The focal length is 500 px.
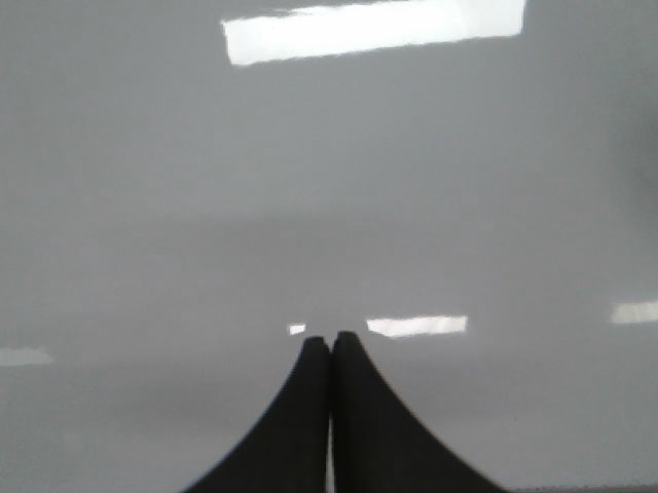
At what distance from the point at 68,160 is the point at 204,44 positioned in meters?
0.088

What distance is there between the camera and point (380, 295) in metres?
0.243

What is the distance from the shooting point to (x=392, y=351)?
24.2 centimetres

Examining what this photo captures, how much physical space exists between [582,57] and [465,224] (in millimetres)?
102

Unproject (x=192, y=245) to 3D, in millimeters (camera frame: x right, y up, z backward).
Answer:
(-68, -5, -245)

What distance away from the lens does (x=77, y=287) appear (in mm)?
244

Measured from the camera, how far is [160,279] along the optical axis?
0.244 metres

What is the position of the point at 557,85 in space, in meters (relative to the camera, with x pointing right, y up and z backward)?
(0.111, 0.074, -0.250)

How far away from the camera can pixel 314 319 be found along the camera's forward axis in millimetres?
242

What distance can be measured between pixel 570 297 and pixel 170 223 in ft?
0.644

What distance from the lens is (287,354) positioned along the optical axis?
0.241m

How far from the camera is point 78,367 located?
0.240 m

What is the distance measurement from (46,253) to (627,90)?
0.294 meters

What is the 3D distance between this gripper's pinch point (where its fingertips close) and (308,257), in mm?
130

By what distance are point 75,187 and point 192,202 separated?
0.058 metres

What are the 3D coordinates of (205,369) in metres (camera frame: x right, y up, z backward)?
(-0.061, -0.063, -0.240)

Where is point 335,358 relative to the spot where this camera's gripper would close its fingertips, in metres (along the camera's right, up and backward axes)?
(0.000, 0.007, 0.016)

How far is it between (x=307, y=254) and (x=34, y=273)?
0.132 metres

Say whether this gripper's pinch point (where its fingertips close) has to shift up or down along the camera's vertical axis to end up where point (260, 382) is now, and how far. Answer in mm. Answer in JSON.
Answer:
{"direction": "down", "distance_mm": 38}

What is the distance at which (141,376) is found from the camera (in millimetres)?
240

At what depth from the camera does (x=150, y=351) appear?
24.1 centimetres

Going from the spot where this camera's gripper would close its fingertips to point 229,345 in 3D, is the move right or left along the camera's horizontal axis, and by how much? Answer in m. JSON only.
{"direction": "left", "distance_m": 0.050}
